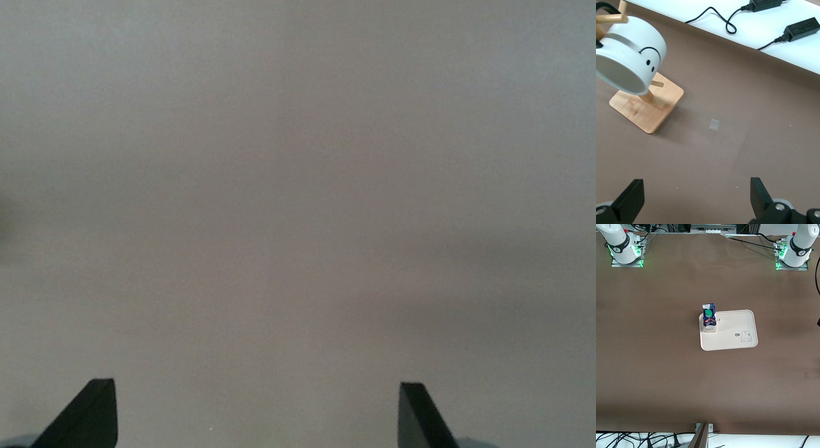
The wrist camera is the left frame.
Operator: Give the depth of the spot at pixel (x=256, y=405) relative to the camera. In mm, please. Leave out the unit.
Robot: 656
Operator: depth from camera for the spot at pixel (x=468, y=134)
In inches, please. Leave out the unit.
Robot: 22
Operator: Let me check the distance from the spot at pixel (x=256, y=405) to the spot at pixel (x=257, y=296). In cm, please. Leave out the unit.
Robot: 16
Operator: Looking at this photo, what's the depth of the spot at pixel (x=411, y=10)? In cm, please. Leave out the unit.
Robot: 53
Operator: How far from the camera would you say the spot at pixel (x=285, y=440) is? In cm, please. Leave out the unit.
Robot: 67
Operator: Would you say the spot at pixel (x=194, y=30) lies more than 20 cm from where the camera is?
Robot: Yes
